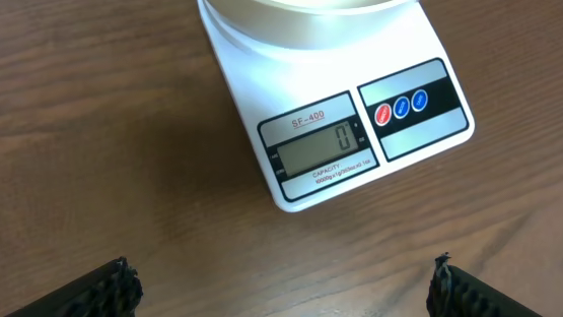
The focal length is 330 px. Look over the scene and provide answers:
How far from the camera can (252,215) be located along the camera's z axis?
0.725 feet

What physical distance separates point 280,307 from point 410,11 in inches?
8.82

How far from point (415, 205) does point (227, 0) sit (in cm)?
17.5

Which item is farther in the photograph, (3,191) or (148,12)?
(148,12)

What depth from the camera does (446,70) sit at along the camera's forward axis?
0.758ft

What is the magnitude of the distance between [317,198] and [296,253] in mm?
39

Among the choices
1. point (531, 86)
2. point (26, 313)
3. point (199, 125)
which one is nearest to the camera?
point (26, 313)

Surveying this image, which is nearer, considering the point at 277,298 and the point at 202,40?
the point at 277,298

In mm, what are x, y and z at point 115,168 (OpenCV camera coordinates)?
(-113, 7, 224)

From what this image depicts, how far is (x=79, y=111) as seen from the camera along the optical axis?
23.2 centimetres

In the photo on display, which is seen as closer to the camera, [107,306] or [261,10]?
[107,306]

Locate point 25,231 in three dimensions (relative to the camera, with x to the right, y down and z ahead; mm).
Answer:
(-165, 47, 212)

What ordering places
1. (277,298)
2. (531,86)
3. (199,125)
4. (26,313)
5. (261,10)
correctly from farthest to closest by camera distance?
(531,86) > (199,125) > (277,298) > (261,10) > (26,313)

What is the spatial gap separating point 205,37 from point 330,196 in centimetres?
15.0

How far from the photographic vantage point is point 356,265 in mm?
217

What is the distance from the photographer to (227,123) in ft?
0.771

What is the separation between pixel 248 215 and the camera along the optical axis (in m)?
0.221

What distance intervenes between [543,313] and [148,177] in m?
0.282

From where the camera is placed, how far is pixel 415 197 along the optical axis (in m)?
0.229

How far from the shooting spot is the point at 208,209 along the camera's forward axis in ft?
0.723

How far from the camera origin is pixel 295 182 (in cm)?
21.2

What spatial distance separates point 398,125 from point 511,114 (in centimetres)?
10.1

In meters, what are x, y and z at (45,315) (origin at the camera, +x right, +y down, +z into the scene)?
(-0.047, 0.031, 0.064)
